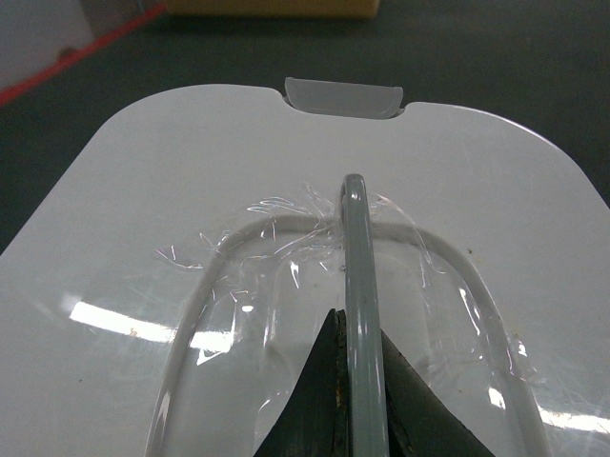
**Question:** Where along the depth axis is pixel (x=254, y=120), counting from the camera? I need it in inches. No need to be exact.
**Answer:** 7 inches

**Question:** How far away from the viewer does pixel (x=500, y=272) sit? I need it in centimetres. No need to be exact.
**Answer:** 13 centimetres

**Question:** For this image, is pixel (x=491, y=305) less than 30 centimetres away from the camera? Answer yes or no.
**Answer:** yes

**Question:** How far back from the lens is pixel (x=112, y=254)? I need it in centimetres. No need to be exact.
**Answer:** 14 centimetres

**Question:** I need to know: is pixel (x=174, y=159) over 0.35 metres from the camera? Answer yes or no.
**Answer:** no

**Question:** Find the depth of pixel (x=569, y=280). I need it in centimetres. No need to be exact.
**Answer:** 13 centimetres

